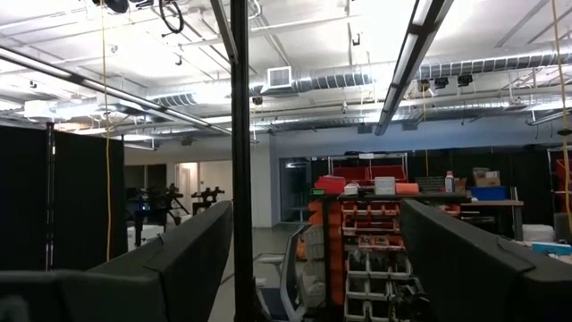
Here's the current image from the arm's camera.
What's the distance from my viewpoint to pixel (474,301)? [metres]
Pixel (474,301) sits about 0.069 metres away.

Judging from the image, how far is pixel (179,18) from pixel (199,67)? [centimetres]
Around 127.8 centimetres, point to point.

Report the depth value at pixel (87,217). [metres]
2.120 metres.

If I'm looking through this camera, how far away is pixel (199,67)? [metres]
Roughly 3.919 metres.

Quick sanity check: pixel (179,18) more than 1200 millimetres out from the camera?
Yes

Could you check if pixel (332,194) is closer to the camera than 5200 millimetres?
Yes

